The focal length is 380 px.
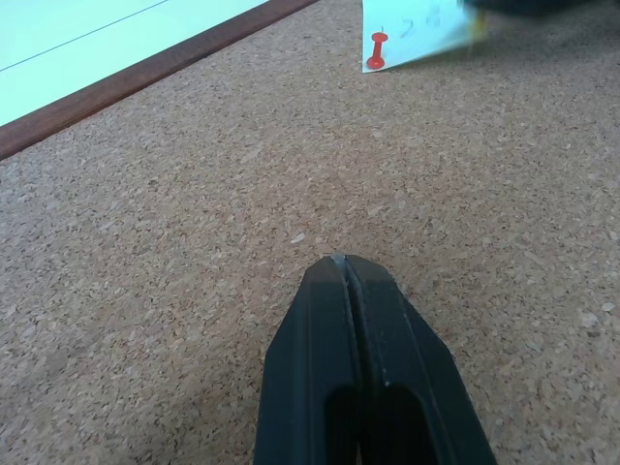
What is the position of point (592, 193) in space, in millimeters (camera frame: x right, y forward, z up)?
(88, 118, 13)

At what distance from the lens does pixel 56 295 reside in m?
0.108

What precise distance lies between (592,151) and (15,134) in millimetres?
215

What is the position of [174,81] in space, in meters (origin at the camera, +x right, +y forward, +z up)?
(-0.060, 0.168, 0.068)

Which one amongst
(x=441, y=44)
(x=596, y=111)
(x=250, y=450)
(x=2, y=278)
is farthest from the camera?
(x=441, y=44)

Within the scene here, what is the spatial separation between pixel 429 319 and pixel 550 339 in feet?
0.096

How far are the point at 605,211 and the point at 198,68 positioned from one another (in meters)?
0.168

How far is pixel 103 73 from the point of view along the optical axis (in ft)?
0.650

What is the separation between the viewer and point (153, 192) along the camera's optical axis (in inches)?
5.08

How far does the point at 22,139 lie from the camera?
14.8 cm

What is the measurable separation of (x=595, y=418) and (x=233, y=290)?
0.295 feet

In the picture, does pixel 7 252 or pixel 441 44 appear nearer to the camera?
pixel 7 252

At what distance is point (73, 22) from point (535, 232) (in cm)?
28.1

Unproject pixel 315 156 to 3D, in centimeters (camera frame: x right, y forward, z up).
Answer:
(0.2, 13.4, 2.8)

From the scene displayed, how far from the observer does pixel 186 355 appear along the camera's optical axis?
9.6 cm

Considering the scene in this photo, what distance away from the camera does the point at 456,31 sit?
178mm

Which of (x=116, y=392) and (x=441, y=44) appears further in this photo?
(x=441, y=44)

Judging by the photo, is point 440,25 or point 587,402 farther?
point 440,25

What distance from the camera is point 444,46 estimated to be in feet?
0.564

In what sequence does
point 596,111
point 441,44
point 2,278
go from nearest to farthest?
point 2,278 → point 596,111 → point 441,44

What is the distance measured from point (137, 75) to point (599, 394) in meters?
0.199

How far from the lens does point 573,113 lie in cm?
14.0

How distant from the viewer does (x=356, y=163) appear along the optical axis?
13.1cm
